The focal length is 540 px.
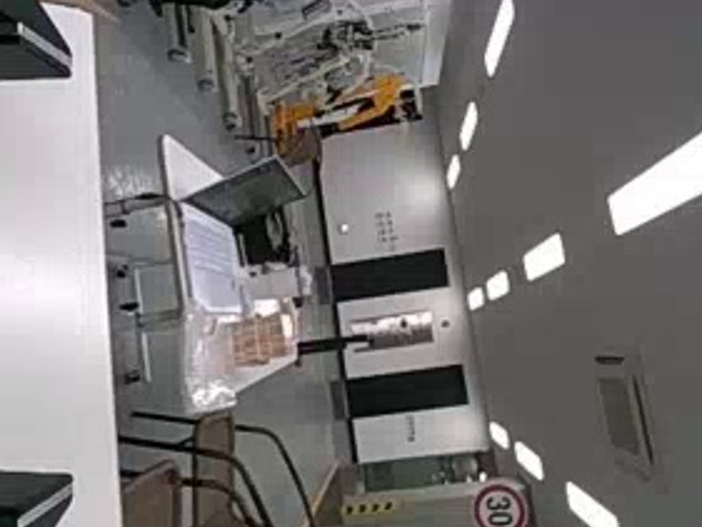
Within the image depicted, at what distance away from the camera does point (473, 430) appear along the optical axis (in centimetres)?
895.6

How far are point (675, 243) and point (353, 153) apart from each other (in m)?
5.809

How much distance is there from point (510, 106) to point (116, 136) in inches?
167.30

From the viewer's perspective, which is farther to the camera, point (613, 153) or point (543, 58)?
point (543, 58)

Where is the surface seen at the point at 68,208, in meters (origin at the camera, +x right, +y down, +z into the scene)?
(-0.289, -0.056, 0.545)

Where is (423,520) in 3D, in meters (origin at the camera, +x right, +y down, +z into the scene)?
(0.963, 3.457, 7.229)

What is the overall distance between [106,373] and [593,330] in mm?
4394

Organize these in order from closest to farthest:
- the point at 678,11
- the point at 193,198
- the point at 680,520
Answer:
the point at 193,198, the point at 678,11, the point at 680,520

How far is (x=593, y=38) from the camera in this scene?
3629 mm

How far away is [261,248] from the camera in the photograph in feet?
5.501

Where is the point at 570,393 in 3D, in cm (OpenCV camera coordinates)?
(204.7, 121.8, 510.3)

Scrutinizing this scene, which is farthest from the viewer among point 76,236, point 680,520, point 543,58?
point 543,58

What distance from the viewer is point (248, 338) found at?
1.283 meters

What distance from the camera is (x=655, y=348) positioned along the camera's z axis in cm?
338.2

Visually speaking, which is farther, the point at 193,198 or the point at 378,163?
the point at 378,163

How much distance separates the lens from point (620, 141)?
11.321 feet

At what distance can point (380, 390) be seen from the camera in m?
8.778

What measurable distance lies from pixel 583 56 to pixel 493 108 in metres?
2.499

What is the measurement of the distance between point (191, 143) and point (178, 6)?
86.2cm

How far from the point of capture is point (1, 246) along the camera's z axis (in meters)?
0.435

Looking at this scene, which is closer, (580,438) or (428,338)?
(580,438)

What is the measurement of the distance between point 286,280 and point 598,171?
3.030 meters

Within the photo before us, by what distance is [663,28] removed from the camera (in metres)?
2.823
